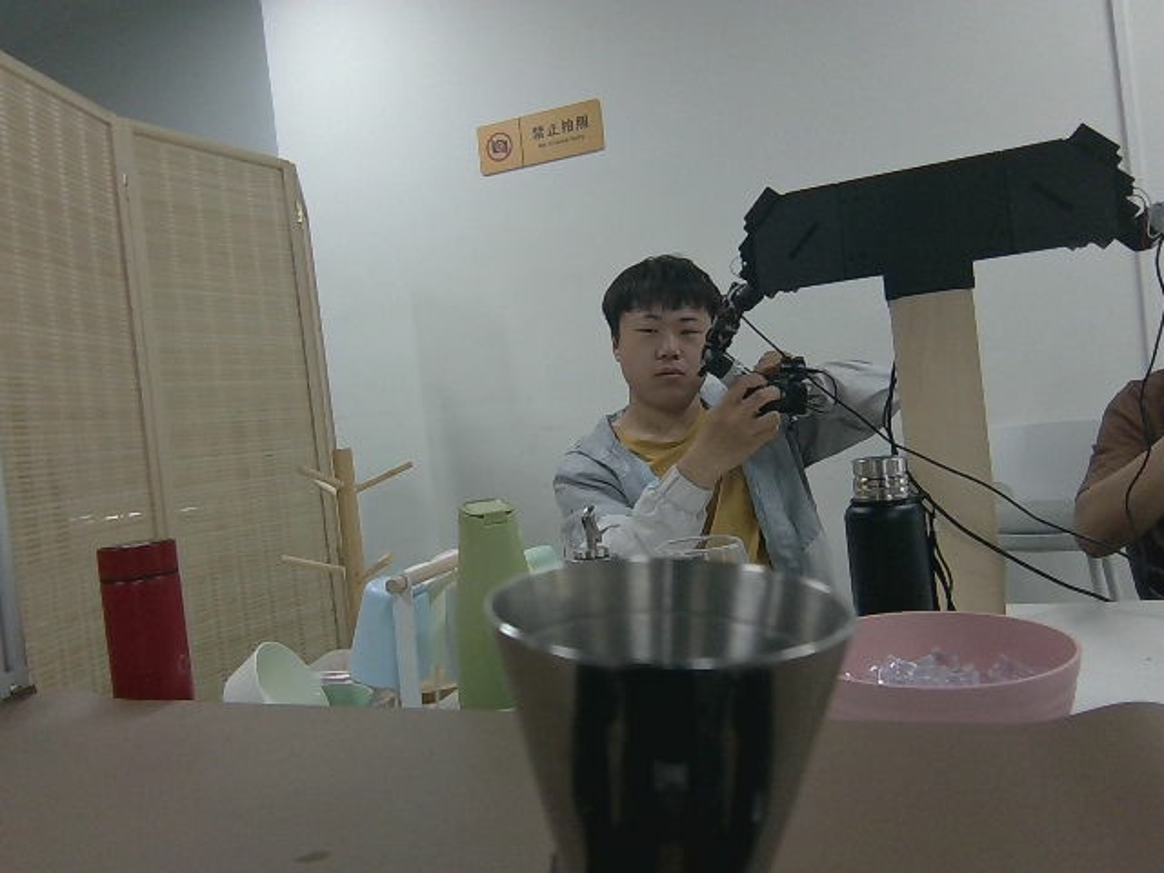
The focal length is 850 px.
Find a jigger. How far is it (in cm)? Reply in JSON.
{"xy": [652, 726], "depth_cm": 18.8}
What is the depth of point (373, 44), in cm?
272.0
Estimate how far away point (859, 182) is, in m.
1.023
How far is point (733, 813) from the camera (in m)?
0.199
